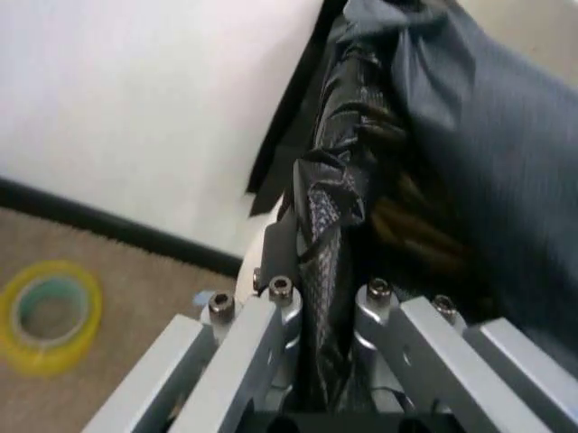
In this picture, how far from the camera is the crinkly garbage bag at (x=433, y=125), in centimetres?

11 centimetres

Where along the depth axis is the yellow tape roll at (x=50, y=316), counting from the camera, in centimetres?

44 centimetres

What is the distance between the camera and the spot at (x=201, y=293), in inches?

24 inches

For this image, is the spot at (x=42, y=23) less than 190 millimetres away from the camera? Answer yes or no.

No

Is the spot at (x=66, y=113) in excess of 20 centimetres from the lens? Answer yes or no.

Yes

